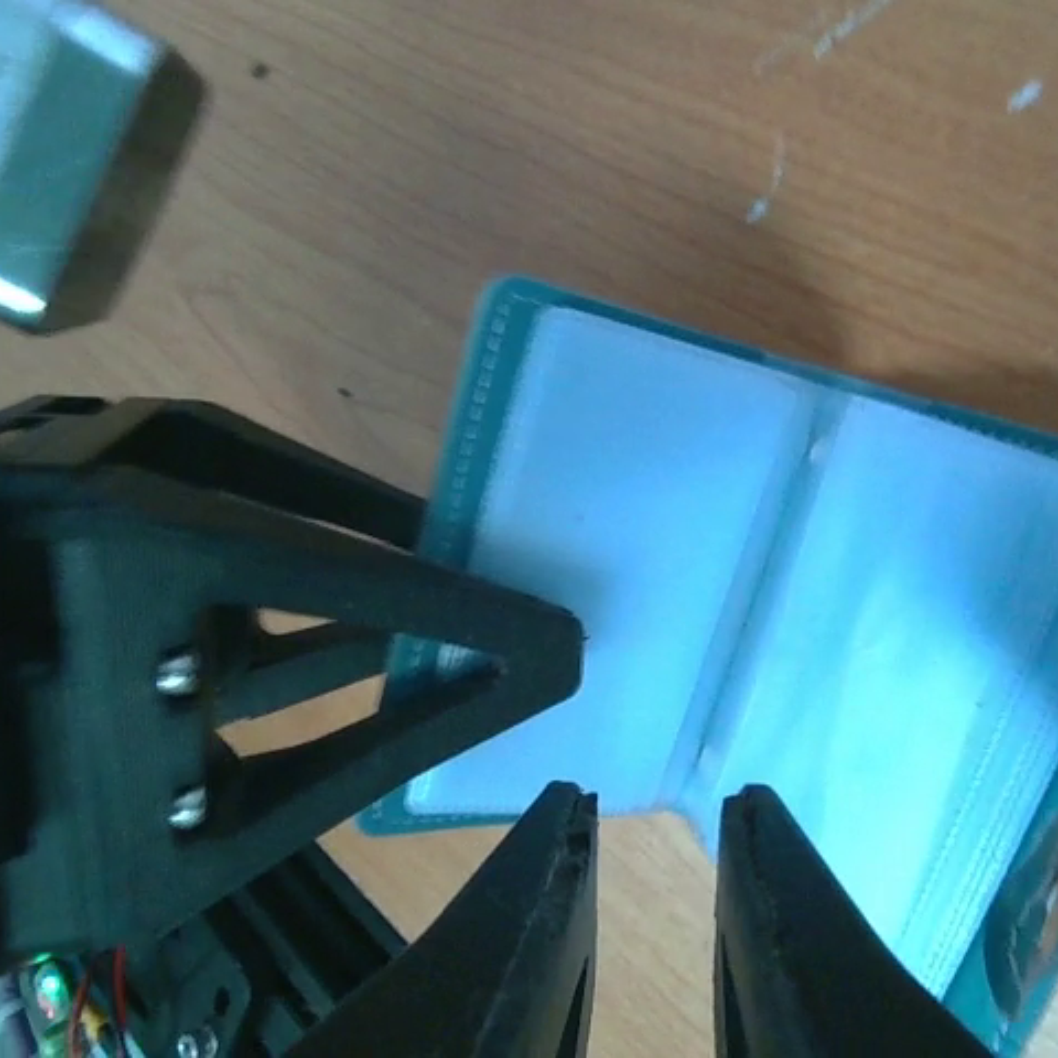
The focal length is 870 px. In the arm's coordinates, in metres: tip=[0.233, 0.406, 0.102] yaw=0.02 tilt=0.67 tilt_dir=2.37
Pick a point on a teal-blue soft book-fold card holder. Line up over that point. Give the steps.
Teal-blue soft book-fold card holder: at (942, 622)
Going straight down, the gripper lands at: (855, 697)
Offset right in the image ≈ 0.016 m
Offset up in the image ≈ 0.015 m
Image right, in the arm's axes = (cos(yaw), sin(yaw)) = (cos(0.02), sin(0.02)) = (1.000, 0.020)
Image up, in the arm's axes = (-sin(yaw), cos(yaw)) = (-0.020, 1.000)
Move = offset right × image right + offset up × image up = 0.016 × (1.000, 0.020) + 0.015 × (-0.020, 1.000) = (0.016, 0.015) m
New position = tip + move = (0.233, 0.406) + (0.016, 0.015) = (0.249, 0.421) m
Distance to move = √(0.016² + 0.015²) = 0.022 m
Lined up already (within 0.02 m)? 0.022 ≥ 0.02, so no
